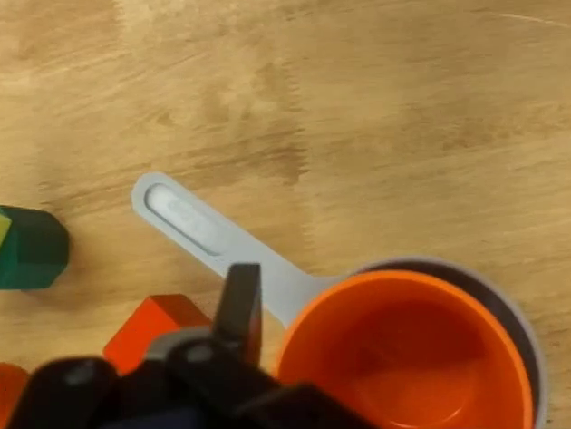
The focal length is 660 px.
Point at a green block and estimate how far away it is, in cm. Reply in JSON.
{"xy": [31, 262], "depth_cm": 29.6}
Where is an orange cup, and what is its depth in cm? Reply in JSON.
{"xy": [397, 344], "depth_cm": 27.8}
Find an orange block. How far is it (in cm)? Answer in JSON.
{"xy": [163, 315], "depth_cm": 27.2}
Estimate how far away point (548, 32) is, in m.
0.28
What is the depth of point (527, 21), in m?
0.29
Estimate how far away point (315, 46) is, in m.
0.31
